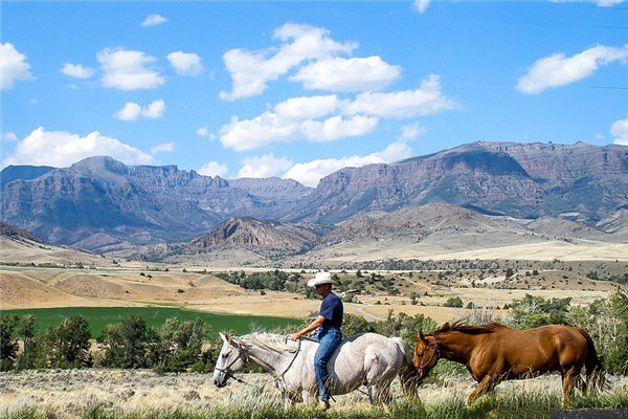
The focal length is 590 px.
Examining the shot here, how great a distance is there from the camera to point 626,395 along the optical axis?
979cm

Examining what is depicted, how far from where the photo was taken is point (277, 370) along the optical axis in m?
10.2

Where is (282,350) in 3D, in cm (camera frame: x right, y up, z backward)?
(-56, -247, -1034)

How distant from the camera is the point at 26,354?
59.6 metres

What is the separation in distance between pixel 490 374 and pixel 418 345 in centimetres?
135

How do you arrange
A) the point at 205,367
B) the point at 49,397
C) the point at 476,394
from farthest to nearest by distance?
the point at 205,367, the point at 49,397, the point at 476,394

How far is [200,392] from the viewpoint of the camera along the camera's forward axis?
92.9 ft

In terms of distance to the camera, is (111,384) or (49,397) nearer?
(49,397)

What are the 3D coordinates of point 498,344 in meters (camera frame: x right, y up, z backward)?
(3.34, -2.43, -10.62)

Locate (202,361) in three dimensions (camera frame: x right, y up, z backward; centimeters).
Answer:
(-1118, -1528, -5903)

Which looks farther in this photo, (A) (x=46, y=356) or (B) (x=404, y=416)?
(A) (x=46, y=356)

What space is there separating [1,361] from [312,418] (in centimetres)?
5762

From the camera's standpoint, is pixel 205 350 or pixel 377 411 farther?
pixel 205 350

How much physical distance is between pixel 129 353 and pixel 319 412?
58.2m

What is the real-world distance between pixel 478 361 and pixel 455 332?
663 millimetres

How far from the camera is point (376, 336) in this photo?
10.1m

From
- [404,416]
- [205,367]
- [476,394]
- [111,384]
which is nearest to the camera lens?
[404,416]

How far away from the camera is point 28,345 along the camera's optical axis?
60938mm

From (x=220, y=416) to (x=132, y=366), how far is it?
57110mm

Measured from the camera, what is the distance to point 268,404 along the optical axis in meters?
9.23

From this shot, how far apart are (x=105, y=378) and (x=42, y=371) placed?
10252mm

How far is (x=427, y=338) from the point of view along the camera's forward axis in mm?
10820

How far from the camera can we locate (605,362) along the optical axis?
3159 centimetres
